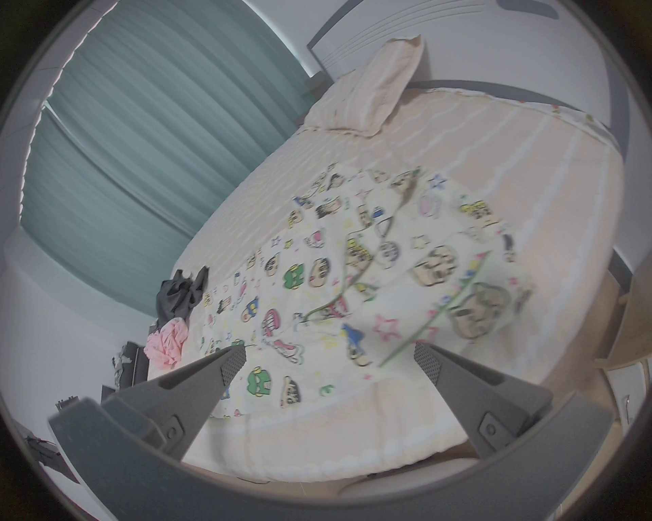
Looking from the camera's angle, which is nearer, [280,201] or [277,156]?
[280,201]

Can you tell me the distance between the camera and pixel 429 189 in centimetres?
22.2

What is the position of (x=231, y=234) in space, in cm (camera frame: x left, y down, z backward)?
(36.8, -10.2, -63.1)

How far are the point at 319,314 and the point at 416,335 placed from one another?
0.125 metres

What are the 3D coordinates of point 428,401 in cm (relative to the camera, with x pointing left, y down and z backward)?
(-9.7, 13.2, -12.4)

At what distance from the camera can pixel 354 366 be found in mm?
167

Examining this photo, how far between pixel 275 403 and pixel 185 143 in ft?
5.654

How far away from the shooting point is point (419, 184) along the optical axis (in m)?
0.236

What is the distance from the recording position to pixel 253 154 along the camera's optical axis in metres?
1.280

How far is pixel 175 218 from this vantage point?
129.0cm

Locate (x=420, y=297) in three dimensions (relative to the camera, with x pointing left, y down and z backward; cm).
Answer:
(-8.7, 3.4, -14.8)

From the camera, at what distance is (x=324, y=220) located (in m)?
0.315

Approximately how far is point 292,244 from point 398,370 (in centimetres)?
28.7

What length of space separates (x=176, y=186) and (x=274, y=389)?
173.2cm

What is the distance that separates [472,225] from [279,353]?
1.001 ft

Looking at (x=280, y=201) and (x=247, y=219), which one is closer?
(x=280, y=201)

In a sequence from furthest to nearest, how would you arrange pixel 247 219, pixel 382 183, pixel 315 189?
1. pixel 247 219
2. pixel 315 189
3. pixel 382 183

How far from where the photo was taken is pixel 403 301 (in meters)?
0.154

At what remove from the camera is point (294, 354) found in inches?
8.65

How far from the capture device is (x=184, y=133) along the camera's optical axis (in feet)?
3.094

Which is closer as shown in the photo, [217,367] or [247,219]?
[217,367]

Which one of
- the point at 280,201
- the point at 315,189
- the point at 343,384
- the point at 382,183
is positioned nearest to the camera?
the point at 343,384

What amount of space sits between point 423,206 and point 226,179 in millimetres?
1592
